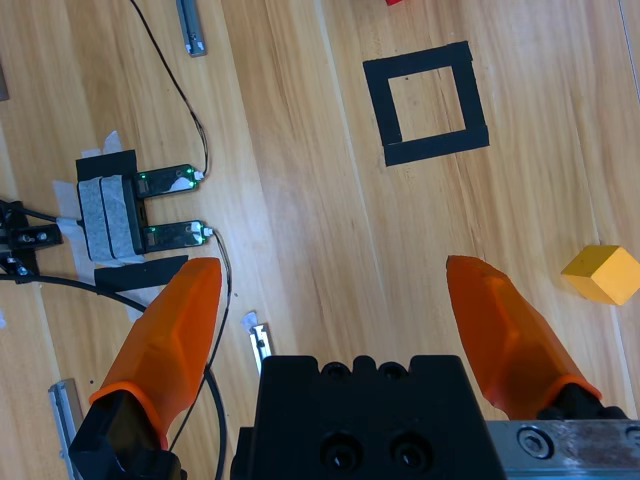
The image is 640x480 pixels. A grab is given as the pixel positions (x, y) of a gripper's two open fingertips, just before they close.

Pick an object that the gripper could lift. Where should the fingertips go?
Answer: [[140, 164], [155, 260]]

